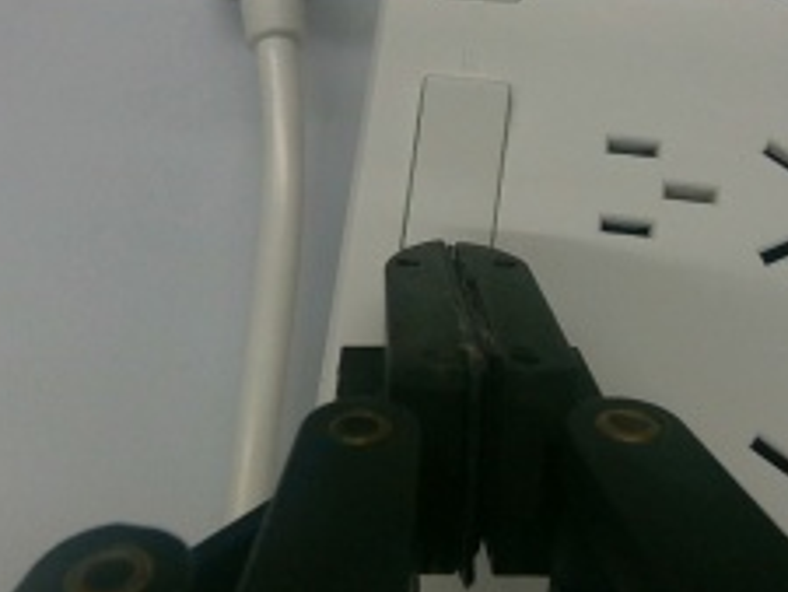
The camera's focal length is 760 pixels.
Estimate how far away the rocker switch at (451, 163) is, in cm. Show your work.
Actual size ≈ 1.3 cm
Endpoints: (414, 159), (501, 170)
Apparent size = √((501 - 414)² + (170 - 159)²) = 88 px
Depth = focal length · actual size / apparent size = 760 · 1.3 / 88 = 11.2 cm
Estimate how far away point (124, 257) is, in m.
0.14
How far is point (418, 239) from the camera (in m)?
0.12
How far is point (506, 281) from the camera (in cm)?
8.7
